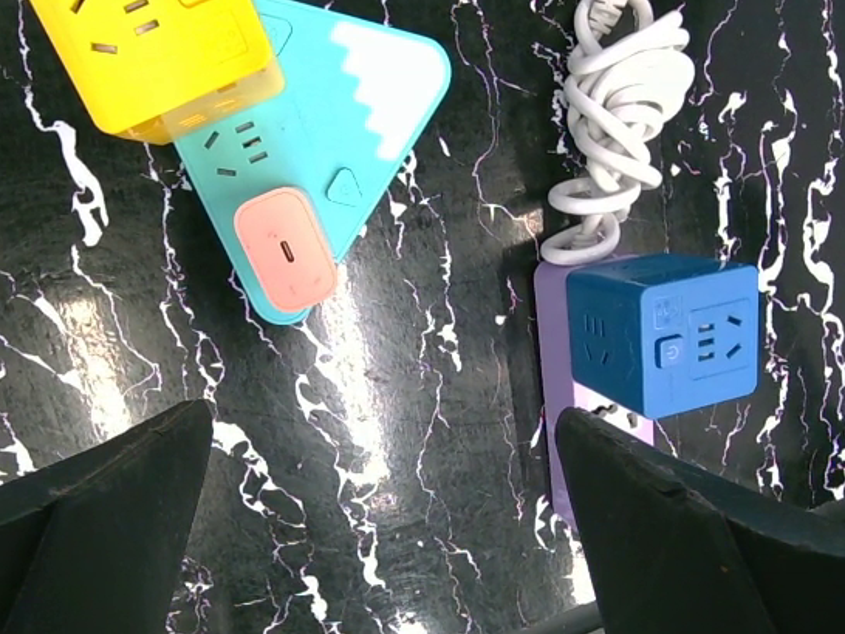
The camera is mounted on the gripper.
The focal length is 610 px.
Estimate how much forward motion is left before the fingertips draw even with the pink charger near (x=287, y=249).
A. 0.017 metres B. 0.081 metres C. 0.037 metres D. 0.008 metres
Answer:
B
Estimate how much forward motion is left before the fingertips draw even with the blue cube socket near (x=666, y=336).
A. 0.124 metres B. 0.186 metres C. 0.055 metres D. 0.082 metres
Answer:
D
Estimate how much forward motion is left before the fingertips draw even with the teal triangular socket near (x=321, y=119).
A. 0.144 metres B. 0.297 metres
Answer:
A
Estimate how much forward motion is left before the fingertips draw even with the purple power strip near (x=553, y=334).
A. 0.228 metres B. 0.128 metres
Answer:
B
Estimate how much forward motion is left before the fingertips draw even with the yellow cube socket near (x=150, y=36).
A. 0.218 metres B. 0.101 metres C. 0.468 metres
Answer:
B
